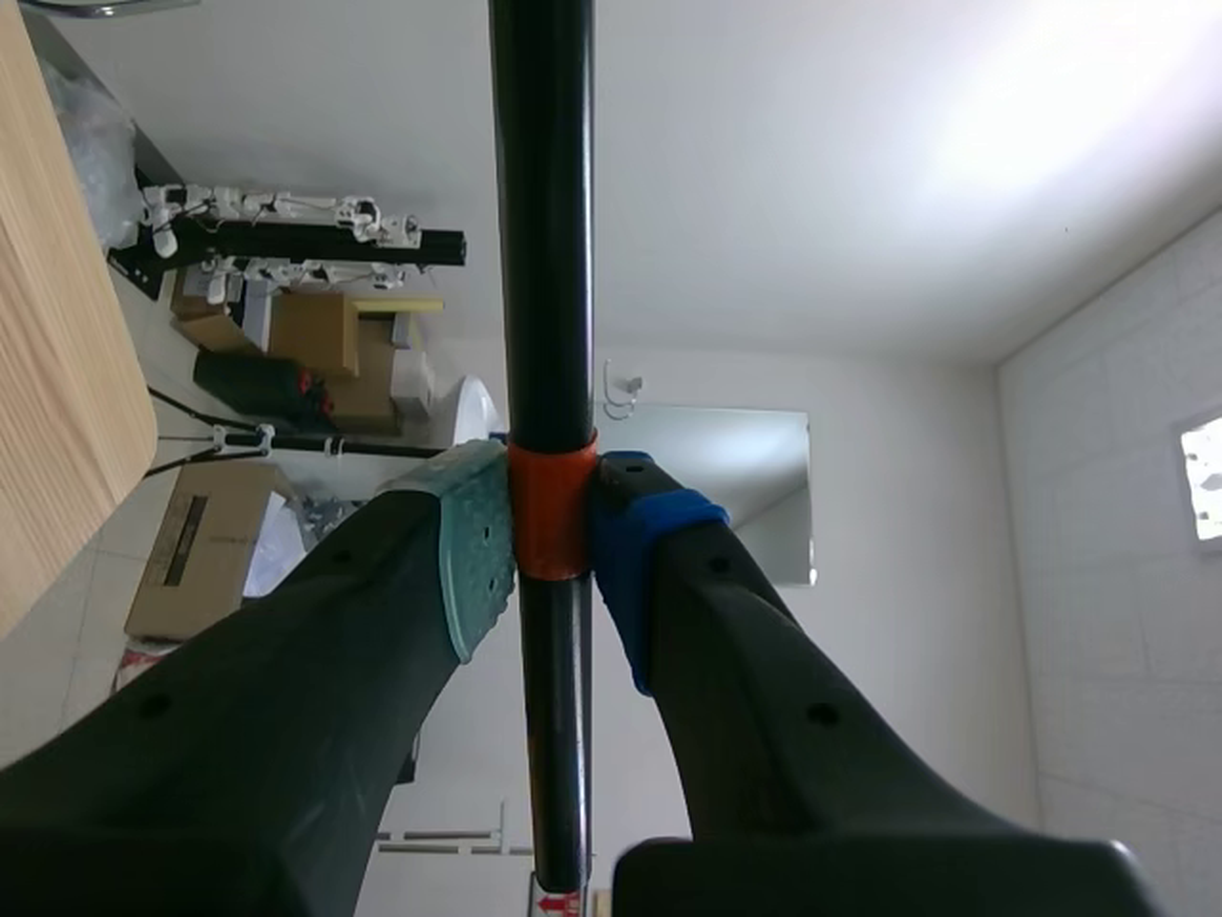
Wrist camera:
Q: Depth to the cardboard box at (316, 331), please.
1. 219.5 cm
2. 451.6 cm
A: 1
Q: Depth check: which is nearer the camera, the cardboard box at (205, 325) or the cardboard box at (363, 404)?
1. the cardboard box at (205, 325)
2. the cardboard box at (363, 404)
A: 1
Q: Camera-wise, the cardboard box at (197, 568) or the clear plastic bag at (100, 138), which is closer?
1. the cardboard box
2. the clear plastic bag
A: 2
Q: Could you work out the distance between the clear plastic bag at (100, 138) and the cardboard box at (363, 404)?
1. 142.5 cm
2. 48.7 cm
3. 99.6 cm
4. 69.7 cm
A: 3
